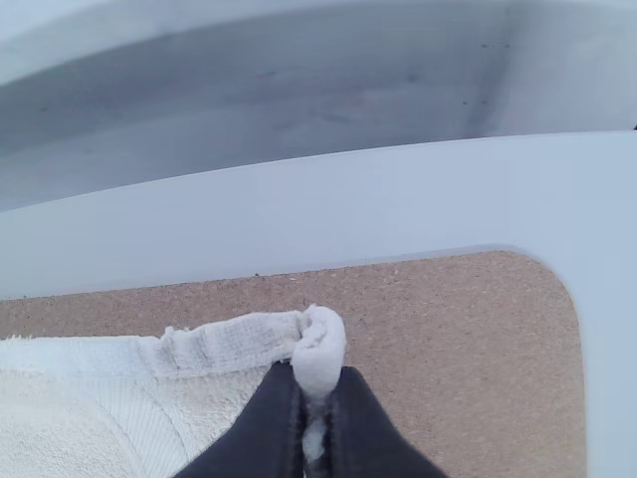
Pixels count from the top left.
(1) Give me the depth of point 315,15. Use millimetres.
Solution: 447 mm
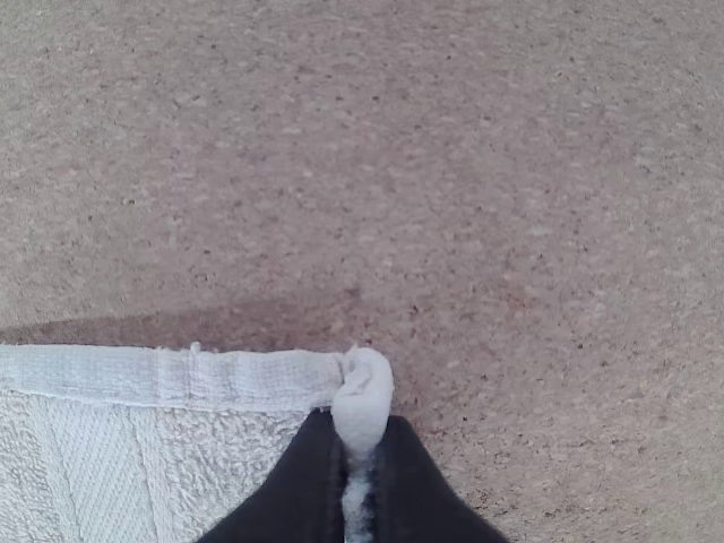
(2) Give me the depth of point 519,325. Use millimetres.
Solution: 104 mm
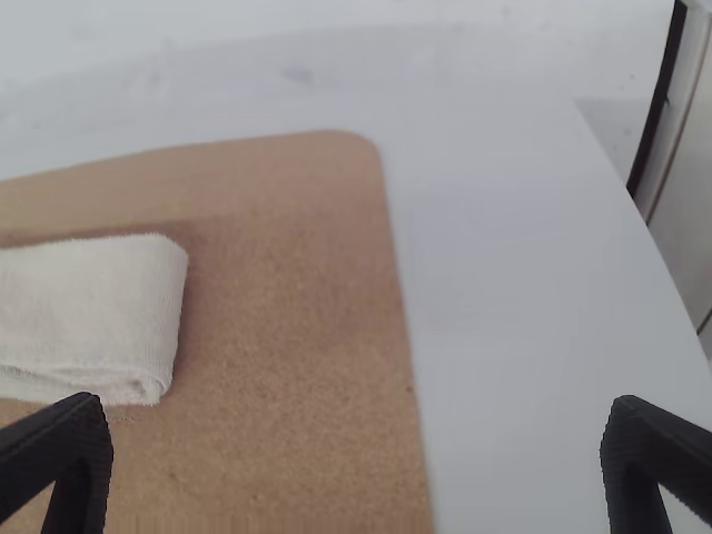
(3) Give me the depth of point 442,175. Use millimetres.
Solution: 429 mm
